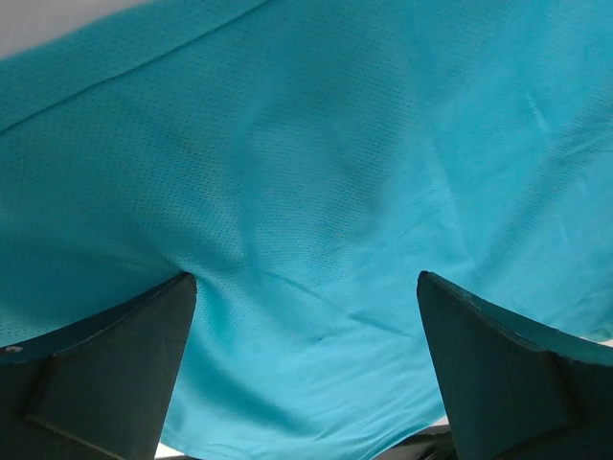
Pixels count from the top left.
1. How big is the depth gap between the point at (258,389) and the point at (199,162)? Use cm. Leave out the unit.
9.6
